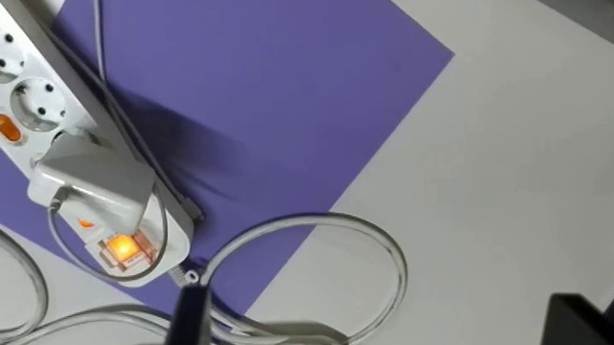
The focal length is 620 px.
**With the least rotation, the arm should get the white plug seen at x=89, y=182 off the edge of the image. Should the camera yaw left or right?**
right

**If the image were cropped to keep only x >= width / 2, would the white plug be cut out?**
yes

